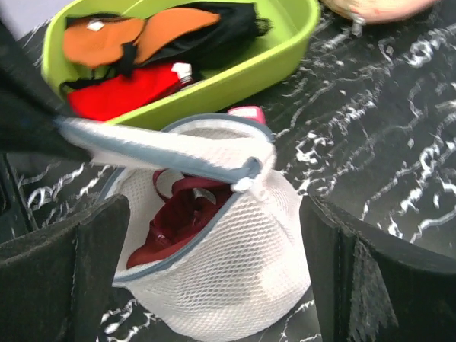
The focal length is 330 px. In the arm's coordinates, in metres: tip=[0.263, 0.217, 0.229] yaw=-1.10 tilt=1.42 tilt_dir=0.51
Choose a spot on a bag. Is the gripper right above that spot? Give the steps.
Bag: pixel (223, 288)
Where the gripper would land: (236, 238)
Gap right in the picture ≈ -0.016 m
Gap up in the picture ≈ -0.021 m
Picture right, in the arm's axes = (cos(yaw), sin(yaw)) = (cos(-1.10), sin(-1.10)) = (0.454, -0.891)
Picture up, in the arm's axes = (-sin(yaw), cos(yaw)) = (0.891, 0.454)
Move = gap right * picture right + gap up * picture up = -0.016 * (0.454, -0.891) + (-0.021) * (0.891, 0.454) = (-0.026, 0.005) m
New position = tip + move = (0.263, 0.217) + (-0.026, 0.005) = (0.237, 0.222) m
Distance to move = sqrt((-0.026)^2 + 0.005^2) = 0.026 m
Lined up (within 0.02 m)? 0.026 >= 0.02, so no
